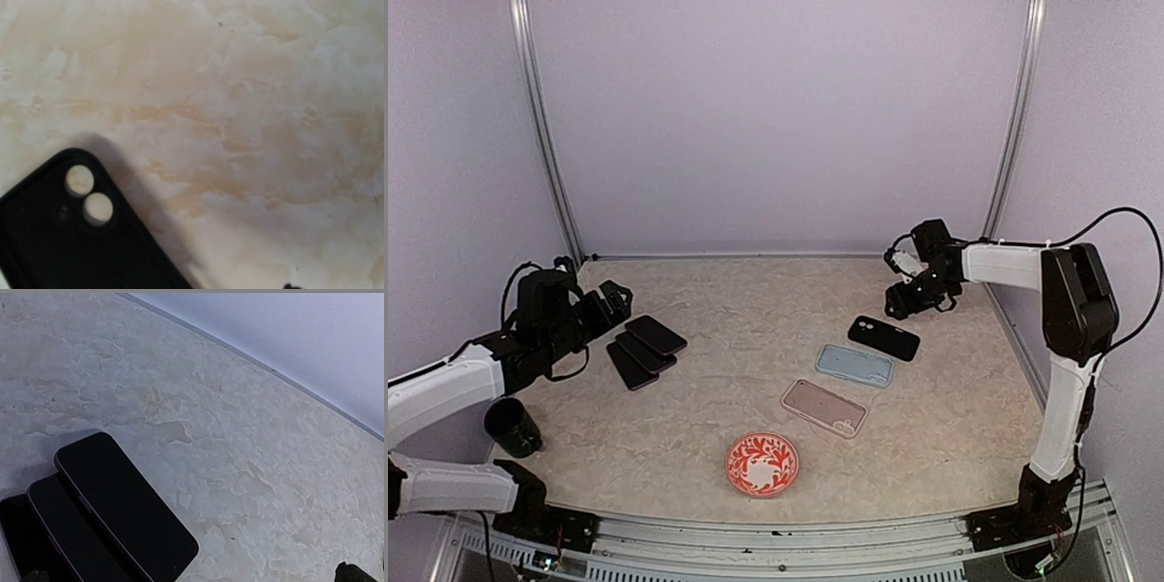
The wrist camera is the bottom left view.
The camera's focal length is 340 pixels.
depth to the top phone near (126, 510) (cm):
27.6
